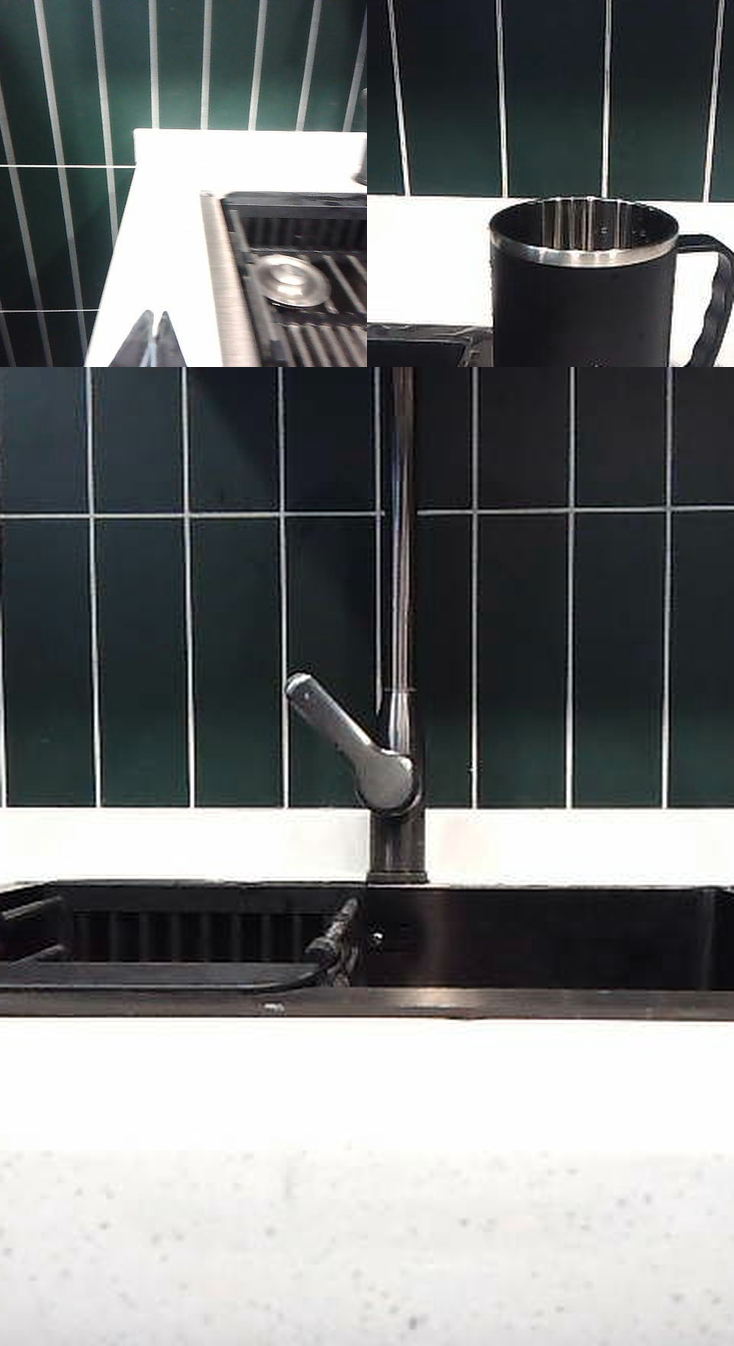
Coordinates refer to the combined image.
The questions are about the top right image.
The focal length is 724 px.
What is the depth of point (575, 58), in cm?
51.9
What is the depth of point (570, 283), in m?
0.290
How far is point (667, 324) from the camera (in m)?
0.326
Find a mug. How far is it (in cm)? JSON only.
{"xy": [586, 340], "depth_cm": 29.9}
